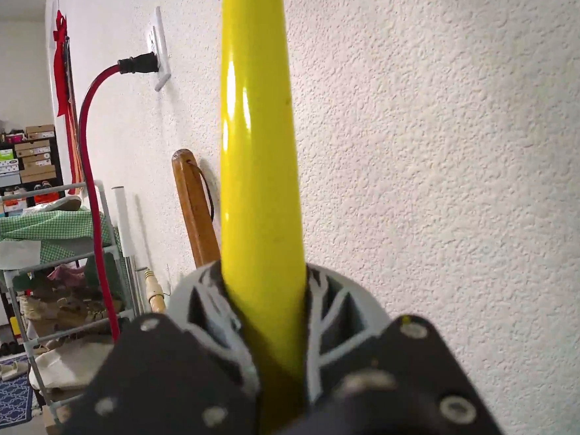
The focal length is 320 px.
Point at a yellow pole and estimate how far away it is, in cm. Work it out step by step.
Pixel: (258, 81)
Endpoints: (220, 146), (295, 140)
Apparent span = sqrt((295 - 220)^2 + (146 - 140)^2) = 75 px
Real span ≈ 2.5 cm
Depth = focal length * real span / apparent span = 320 * 2.5 / 75 = 10.7 cm
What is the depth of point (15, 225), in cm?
68.8
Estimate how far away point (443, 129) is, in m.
0.177
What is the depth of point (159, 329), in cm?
7.6
